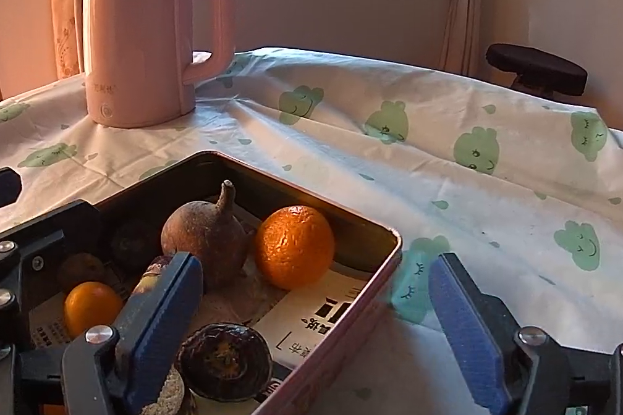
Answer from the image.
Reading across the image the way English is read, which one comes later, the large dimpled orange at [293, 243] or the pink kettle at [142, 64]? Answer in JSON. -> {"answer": "the large dimpled orange"}
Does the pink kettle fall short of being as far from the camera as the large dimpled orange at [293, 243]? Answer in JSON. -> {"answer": "no"}
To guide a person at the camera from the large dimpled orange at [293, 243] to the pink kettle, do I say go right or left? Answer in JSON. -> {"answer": "left"}
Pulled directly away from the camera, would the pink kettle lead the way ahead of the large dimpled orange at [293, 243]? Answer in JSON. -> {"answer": "yes"}
